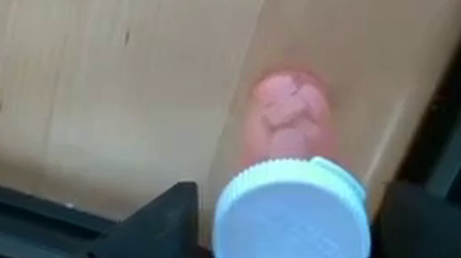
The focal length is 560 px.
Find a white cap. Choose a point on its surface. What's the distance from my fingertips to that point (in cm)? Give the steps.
Where the fingertips would meet: at (285, 211), depth: about 11.0 cm
White cap: at (291, 221), depth: about 9.0 cm
Ahead = object depth - fingertip depth = 9.0 - 11.0 = -2.0 cm
Right of the fingertips: about -0.1 cm
Down from the fingertips: about -0.2 cm
Total distance = sqrt(ahead^2 + right^2 + down^2) = sqrt((-2.0)^2 + (-0.1)^2 + (-0.2)^2) = 2.0 cm
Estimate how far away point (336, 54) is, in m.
0.145
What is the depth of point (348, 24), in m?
0.141
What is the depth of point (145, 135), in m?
0.160
